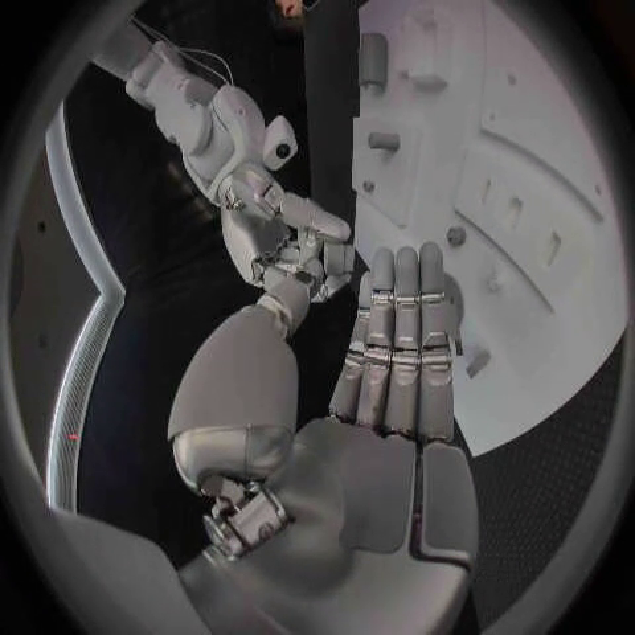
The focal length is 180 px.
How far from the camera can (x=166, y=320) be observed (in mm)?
833

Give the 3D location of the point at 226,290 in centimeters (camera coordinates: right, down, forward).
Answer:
(-52.2, -12.3, 91.3)

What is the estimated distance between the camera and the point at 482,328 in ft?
0.42

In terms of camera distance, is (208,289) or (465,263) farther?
(208,289)

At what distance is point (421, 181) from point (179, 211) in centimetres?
130.7

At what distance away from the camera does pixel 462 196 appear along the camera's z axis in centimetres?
11.5

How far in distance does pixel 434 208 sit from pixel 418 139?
6.3 cm

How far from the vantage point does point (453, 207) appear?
13.0cm

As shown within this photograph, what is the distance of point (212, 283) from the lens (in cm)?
96.0

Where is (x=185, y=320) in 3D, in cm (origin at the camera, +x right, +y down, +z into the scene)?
(-74.2, 1.2, 82.3)

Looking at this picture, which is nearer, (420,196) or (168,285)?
(420,196)

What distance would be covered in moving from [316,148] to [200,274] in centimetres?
99.4

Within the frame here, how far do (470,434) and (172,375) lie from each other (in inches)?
39.48

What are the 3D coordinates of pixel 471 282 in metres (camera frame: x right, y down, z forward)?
(0.142, -0.027, 0.133)

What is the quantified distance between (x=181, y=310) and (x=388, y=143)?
45.25 inches

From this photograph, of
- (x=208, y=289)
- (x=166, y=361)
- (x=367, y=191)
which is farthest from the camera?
(x=208, y=289)

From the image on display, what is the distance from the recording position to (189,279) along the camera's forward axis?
1.01 m

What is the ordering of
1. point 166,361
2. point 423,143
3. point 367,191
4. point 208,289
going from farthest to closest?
1. point 208,289
2. point 166,361
3. point 367,191
4. point 423,143

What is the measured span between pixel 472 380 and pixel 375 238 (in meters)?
0.23

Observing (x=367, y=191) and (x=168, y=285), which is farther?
(x=168, y=285)

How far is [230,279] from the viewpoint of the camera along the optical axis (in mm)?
956

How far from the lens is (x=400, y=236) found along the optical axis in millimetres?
224

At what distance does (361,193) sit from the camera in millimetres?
264
